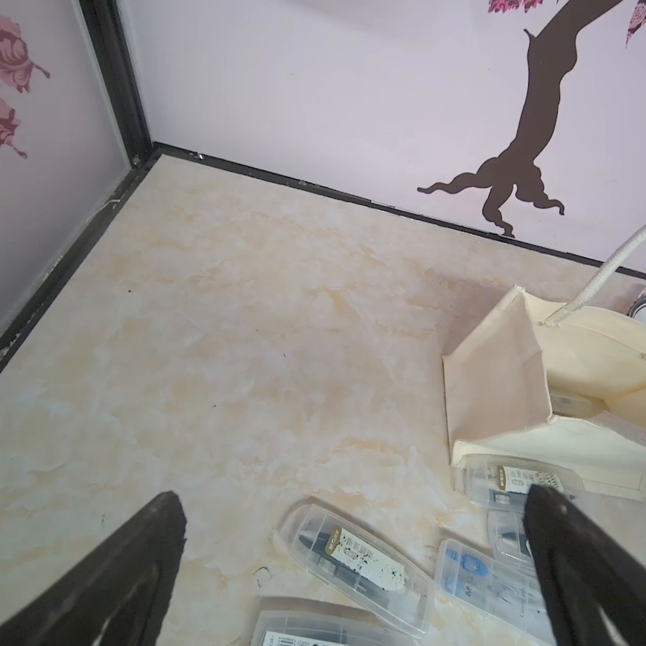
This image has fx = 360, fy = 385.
Left or right: which way must the jaws travel to line up with the canvas bag located at (577, 348)? -> right
Report the distance the canvas bag located at (577, 348) lies ahead of the fingertips along the gripper's heading. Report lengths in mm. Leave out the unit. -> 276
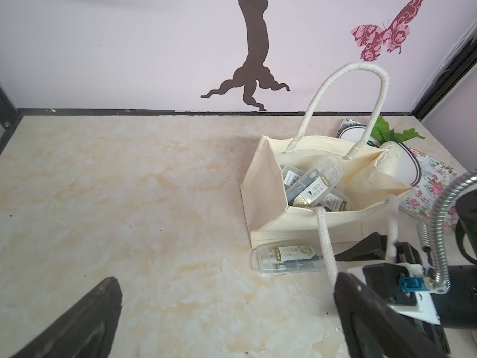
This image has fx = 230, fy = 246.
Left or right: which way must the jaws travel to line up with the canvas bag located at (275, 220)? -> right
Report the distance the canvas bag lies ahead of the fingertips along the gripper's heading. Report lengths in mm. Leave out the unit. -> 195
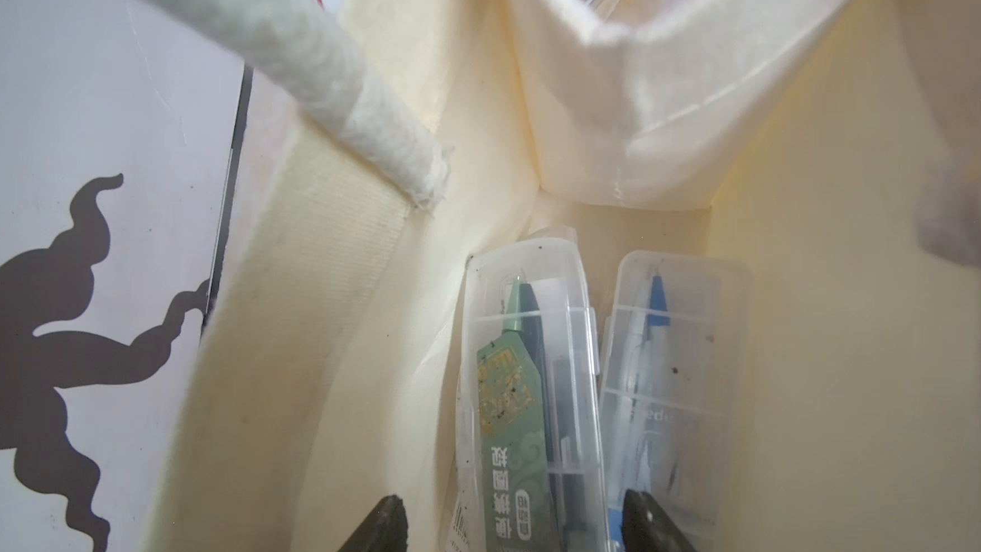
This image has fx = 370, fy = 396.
Left or right: which way must the jaws travel to line up with the canvas bag located at (324, 308)? -> left
Report the distance the canvas bag located at (324, 308) lies ahead of the fingertips along the gripper's heading. Report lengths in mm. Leave out the unit. -> 6
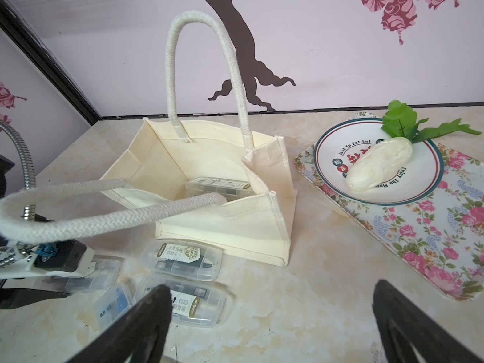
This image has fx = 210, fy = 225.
Left or right: which way must the jaws travel to line up with the bag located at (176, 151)? -> left
Report the distance the bag lies ahead of the fingertips along the gripper's heading. Report lengths in mm. Leave out the unit. -> 261
